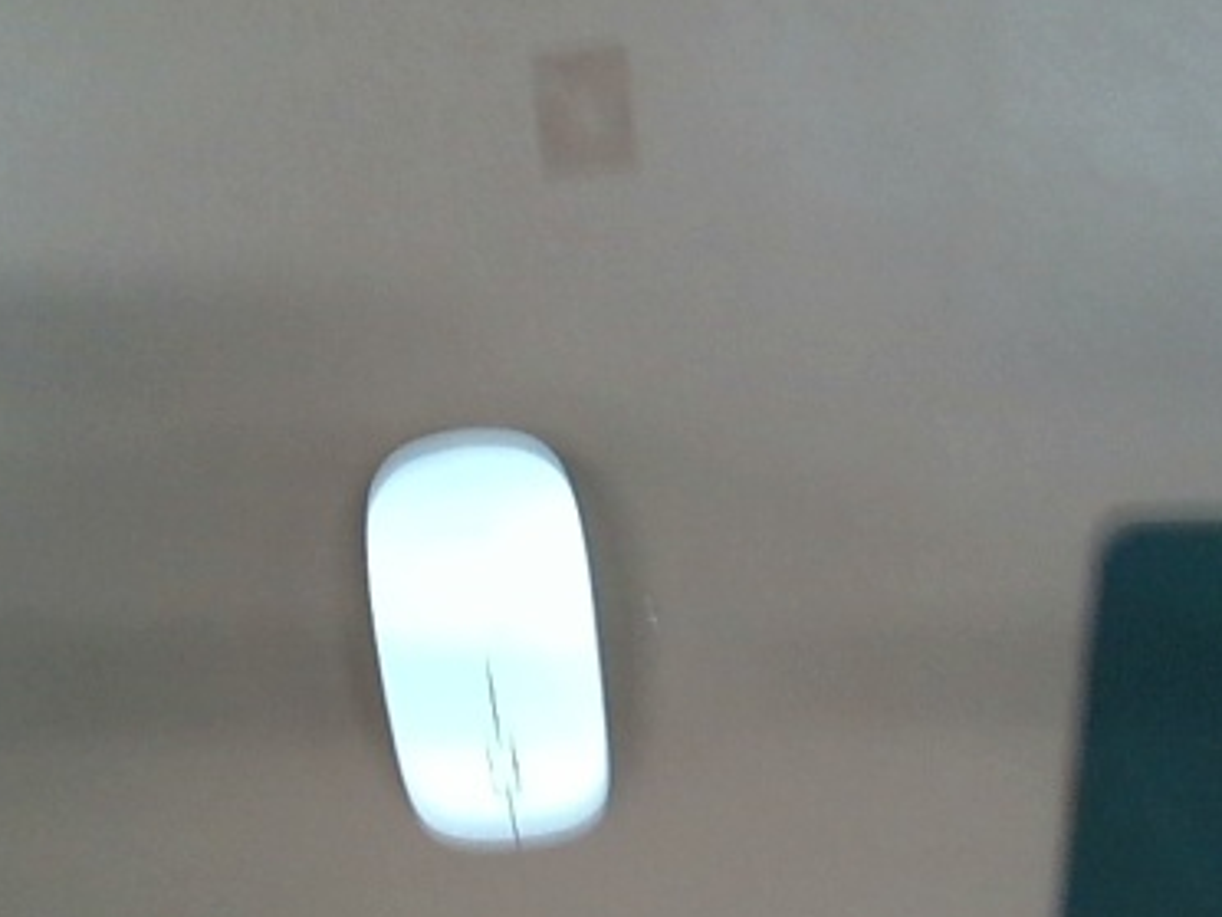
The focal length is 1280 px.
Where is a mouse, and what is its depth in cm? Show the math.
Pixel: (477, 563)
Opposite edges: (379, 652), (597, 624)
Apparent span = √((597 - 379)² + (652 - 624)²) = 220 px
Actual span ≈ 5.8 cm
Depth = focal length · actual span / apparent span = 1280 · 5.8 / 220 = 33.7 cm
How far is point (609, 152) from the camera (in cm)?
32.0
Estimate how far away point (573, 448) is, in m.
0.34
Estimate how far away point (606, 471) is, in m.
0.34
